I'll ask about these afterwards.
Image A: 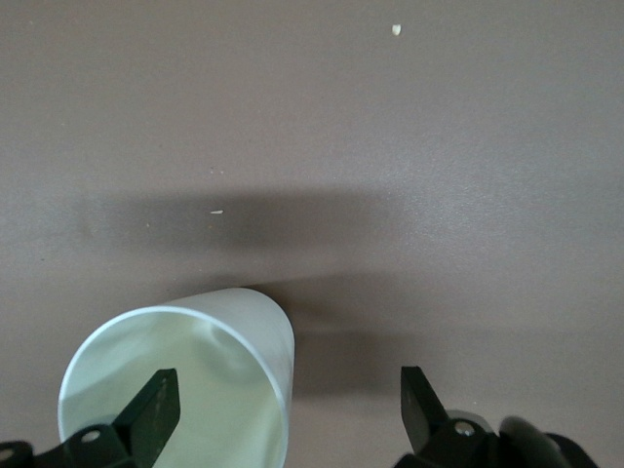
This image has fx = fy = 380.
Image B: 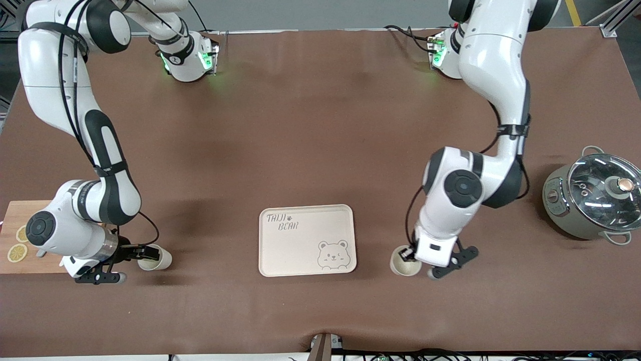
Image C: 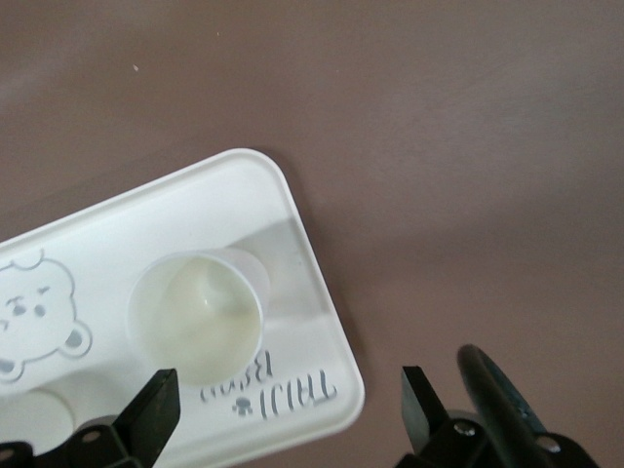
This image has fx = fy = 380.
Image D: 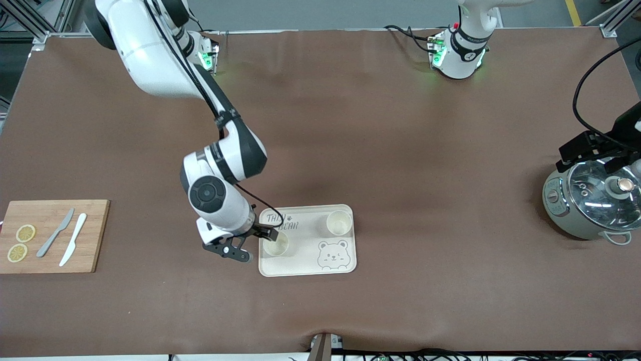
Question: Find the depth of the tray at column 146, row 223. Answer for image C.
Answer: 11.2 inches

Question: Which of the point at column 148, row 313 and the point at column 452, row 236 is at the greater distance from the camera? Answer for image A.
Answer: The point at column 452, row 236

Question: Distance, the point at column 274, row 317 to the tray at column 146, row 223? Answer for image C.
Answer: 4.7 inches

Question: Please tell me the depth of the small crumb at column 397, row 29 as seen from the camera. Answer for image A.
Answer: 7.2 inches

